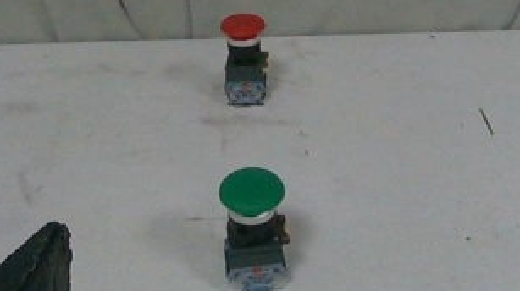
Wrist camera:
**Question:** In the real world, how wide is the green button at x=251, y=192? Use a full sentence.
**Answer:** The physical width of the green button at x=251, y=192 comes out to 0.038 m.

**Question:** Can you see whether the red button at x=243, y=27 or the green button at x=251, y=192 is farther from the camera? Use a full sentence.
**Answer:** Between the red button at x=243, y=27 and the green button at x=251, y=192, the more distant from the lens is the red button.

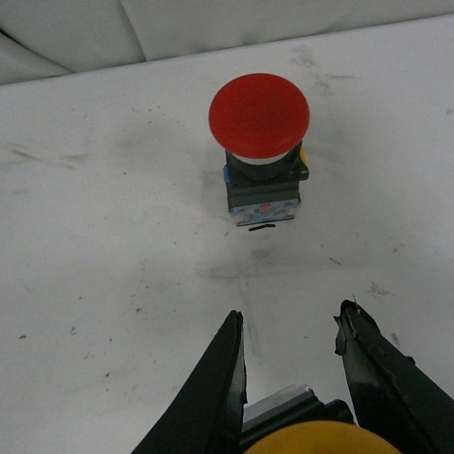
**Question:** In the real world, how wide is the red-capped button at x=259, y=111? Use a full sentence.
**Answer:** The physical width of the red-capped button at x=259, y=111 comes out to 0.037 m.

